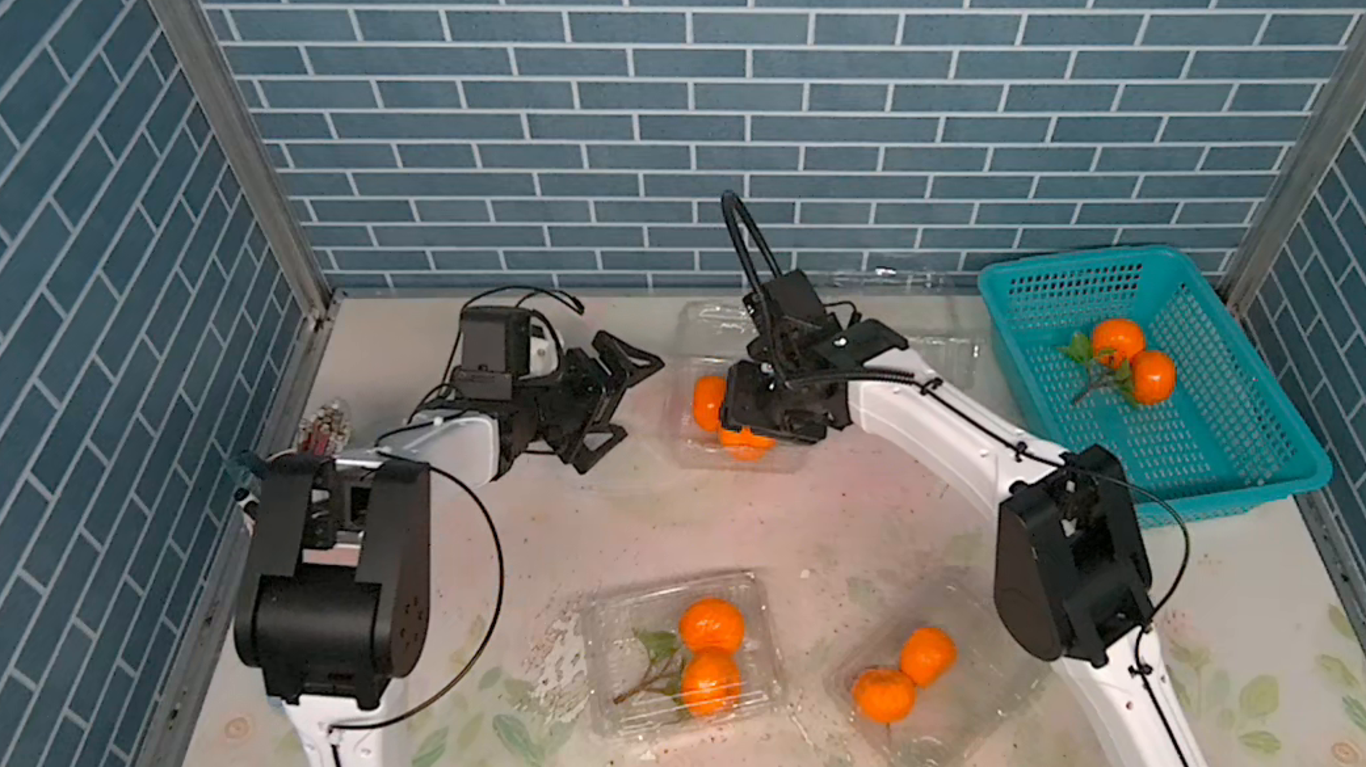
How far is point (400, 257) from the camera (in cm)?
122.7
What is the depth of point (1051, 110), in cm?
106.8
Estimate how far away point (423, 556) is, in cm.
58.5
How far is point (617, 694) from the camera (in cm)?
89.9
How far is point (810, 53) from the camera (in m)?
1.014
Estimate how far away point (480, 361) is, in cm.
82.6
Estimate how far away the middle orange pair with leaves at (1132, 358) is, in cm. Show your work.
Physical size ≈ 11.3 cm
Edges: (1089, 330), (1176, 386)
Size in the image = √((1176 - 1089)² + (386 - 330)²) = 103 px
Focal length ≈ 970 px
Depth = focal length · physical size / size in the image = 970 · 11.3 / 103 = 106.4 cm
